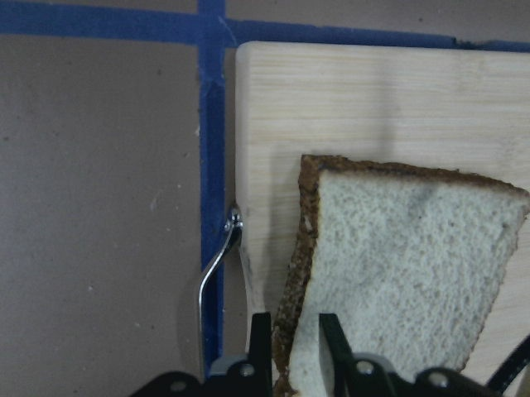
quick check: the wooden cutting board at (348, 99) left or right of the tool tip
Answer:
Right
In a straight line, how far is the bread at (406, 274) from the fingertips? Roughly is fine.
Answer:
5 cm
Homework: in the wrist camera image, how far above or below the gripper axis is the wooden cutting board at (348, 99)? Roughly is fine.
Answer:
Up 10 cm
